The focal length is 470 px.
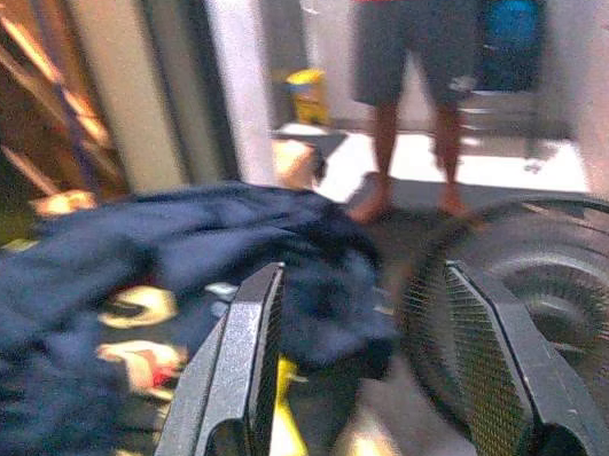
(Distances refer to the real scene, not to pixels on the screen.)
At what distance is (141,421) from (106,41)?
0.922 meters

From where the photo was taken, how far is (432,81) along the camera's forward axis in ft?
3.858

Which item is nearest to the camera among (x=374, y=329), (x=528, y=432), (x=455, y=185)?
(x=528, y=432)

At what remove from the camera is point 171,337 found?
303 millimetres

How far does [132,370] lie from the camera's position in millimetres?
288

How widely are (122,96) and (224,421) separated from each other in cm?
108.5

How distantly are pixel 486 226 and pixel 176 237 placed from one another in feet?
1.093

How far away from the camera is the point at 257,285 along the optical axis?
3.58 inches

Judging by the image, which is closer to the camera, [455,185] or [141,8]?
[141,8]

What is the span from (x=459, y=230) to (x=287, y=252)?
0.782 feet

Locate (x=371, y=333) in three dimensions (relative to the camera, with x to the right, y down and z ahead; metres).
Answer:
(0.061, 0.096, 0.420)

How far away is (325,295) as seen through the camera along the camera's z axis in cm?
38.5

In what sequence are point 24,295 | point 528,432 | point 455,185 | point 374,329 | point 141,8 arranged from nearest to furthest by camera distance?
point 528,432 → point 24,295 → point 374,329 → point 141,8 → point 455,185

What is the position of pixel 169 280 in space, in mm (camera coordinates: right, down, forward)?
(-89, 35, 311)

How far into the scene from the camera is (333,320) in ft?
1.267

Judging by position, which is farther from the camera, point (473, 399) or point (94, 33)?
point (94, 33)

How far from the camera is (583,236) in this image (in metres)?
0.458

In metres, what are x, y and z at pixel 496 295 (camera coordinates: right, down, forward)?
(0.038, 0.013, 0.091)

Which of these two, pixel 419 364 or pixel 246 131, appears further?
pixel 246 131

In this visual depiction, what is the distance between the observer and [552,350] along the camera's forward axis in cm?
7.8

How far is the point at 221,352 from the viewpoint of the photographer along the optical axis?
0.078 meters

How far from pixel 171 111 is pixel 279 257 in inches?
28.71

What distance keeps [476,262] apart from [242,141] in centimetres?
76.2
